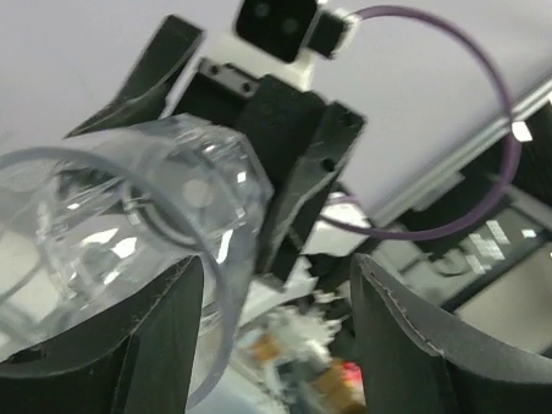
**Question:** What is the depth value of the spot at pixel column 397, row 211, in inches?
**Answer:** 35.6 in

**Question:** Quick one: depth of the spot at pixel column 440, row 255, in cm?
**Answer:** 98.7 cm

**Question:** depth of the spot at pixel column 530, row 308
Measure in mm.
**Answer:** 4552 mm

